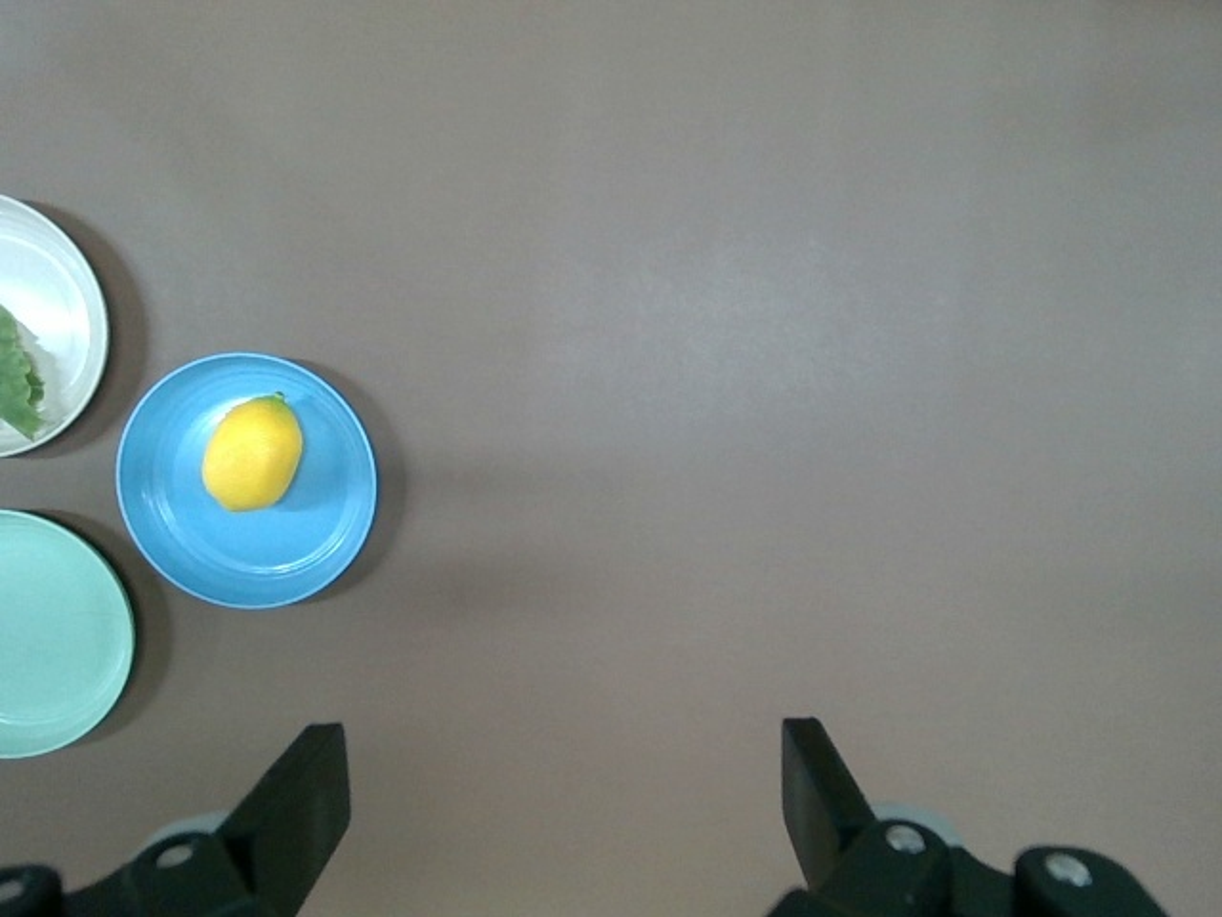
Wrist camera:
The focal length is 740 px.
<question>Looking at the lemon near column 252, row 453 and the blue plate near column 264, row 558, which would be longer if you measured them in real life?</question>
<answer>the blue plate</answer>
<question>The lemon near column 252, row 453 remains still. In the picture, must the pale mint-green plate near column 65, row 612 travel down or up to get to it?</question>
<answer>up</answer>
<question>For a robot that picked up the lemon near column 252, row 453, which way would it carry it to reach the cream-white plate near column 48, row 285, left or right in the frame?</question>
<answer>left</answer>
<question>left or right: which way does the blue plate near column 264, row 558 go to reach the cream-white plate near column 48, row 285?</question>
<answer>left</answer>
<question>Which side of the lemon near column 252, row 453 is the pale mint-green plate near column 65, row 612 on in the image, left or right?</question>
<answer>left</answer>
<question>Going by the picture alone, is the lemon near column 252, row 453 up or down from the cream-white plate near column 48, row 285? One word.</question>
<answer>down</answer>
